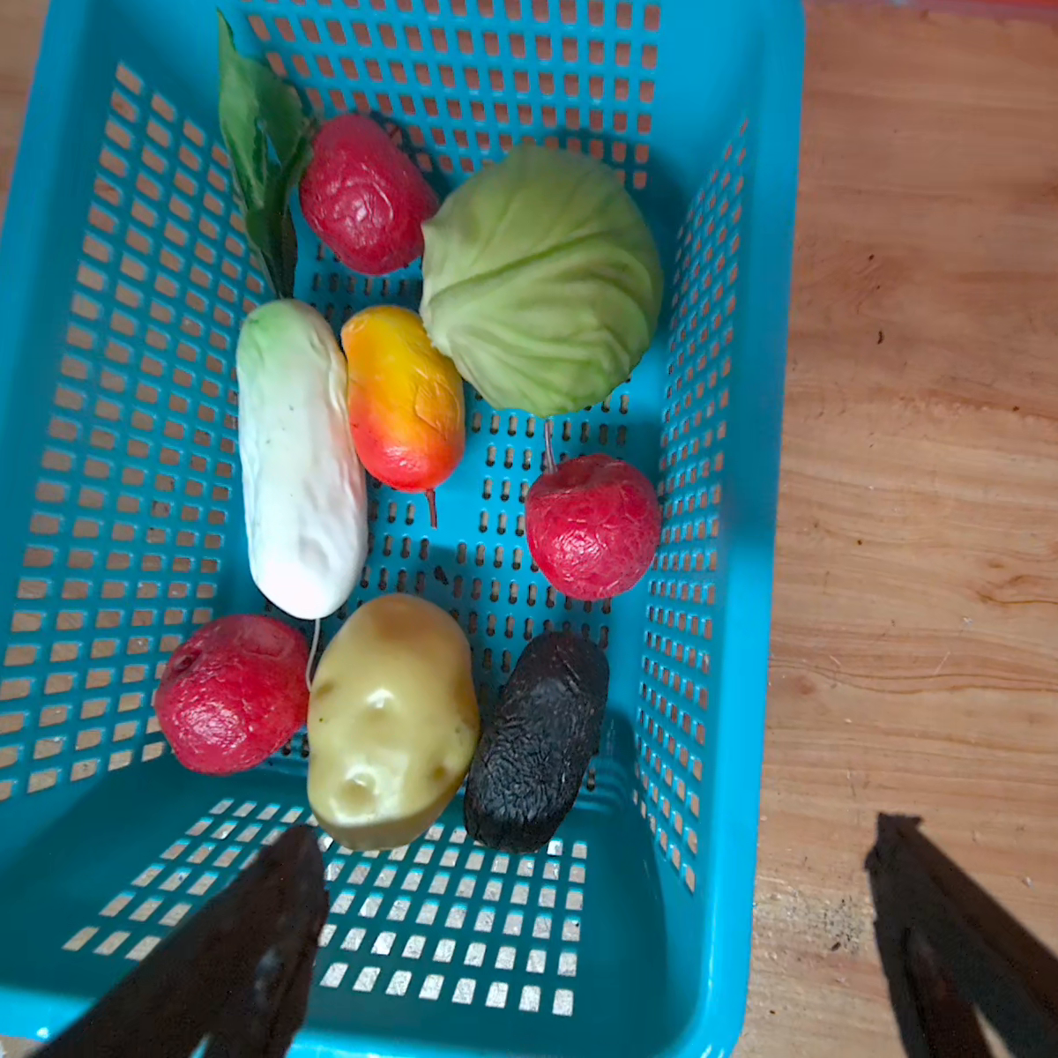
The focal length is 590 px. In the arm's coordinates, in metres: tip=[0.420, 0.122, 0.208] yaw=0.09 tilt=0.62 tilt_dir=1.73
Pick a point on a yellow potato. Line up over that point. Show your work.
Yellow potato: pixel (392, 711)
Going straight down, the gripper lands at: (610, 698)
Gap right in the image ≈ -0.083 m
Gap up in the image ≈ -0.002 m
Image right, in the arm's axes = (cos(yaw), sin(yaw)) = (cos(0.09), sin(0.09)) = (0.996, 0.090)
Image up, in the arm's axes = (-sin(yaw), cos(yaw)) = (-0.090, 0.996)
Move = gap right × image right + gap up × image up = -0.083 × (0.996, 0.090) + (-0.002) × (-0.090, 0.996) = (-0.082, -0.009) m
New position = tip + move = (0.420, 0.122) + (-0.082, -0.009) = (0.338, 0.113) m
Length of the move = √((-0.082)² + (-0.009)²) = 0.082 m
Lined up already (within 0.02 m)? 0.082 ≥ 0.02, so no
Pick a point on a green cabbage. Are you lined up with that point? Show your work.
Green cabbage: pixel (540, 310)
Going straight down, the gripper lands at: (610, 698)
Gap right in the image ≈ -0.024 m
Gap up in the image ≈ 0.137 m
Image right, in the arm's axes = (cos(yaw), sin(yaw)) = (cos(0.09), sin(0.09)) = (0.996, 0.090)
Image up, in the arm's axes = (-sin(yaw), cos(yaw)) = (-0.090, 0.996)
Move = gap right × image right + gap up × image up = -0.024 × (0.996, 0.090) + 0.137 × (-0.090, 0.996) = (-0.036, 0.134) m
New position = tip + move = (0.420, 0.122) + (-0.036, 0.134) = (0.384, 0.256) m
Length of the move = √((-0.036)² + 0.134²) = 0.139 m
Lined up (within 0.02 m)? 0.139 ≥ 0.02, so no
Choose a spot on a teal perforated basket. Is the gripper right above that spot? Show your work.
Teal perforated basket: pixel (57, 843)
Going straight down, the gripper lands at: (610, 698)
Gap right in the image ≈ -0.201 m
Gap up in the image ≈ -0.044 m
Image right, in the arm's axes = (cos(yaw), sin(yaw)) = (cos(0.09), sin(0.09)) = (0.996, 0.090)
Image up, in the arm's axes = (-sin(yaw), cos(yaw)) = (-0.090, 0.996)
Move = gap right × image right + gap up × image up = -0.201 × (0.996, 0.090) + (-0.044) × (-0.090, 0.996) = (-0.196, -0.062) m
New position = tip + move = (0.420, 0.122) + (-0.196, -0.062) = (0.224, 0.060) m
Length of the move = √((-0.196)² + (-0.062)²) = 0.206 m
Lined up (within 0.02 m)? 0.206 ≥ 0.02, so no
